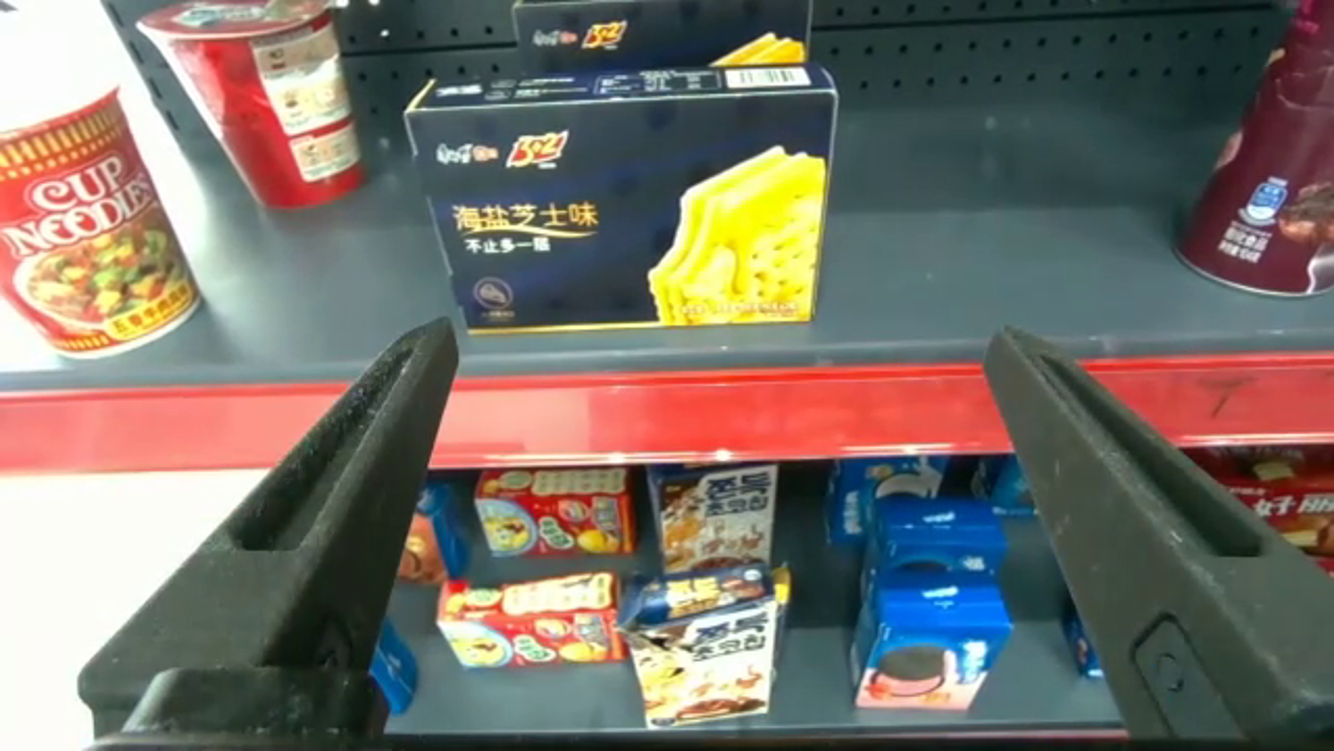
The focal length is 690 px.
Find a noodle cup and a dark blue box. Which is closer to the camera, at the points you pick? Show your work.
Noodle cup: pixel (86, 209), depth ≈ 29.8 cm
Dark blue box: pixel (624, 199), depth ≈ 27.0 cm
Depths: 27.0 < 29.8
Closer: dark blue box
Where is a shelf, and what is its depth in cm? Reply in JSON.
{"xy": [1001, 282], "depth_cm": 33.0}
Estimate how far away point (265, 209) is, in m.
0.435
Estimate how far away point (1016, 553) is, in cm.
67.5
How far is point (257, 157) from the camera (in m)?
0.406
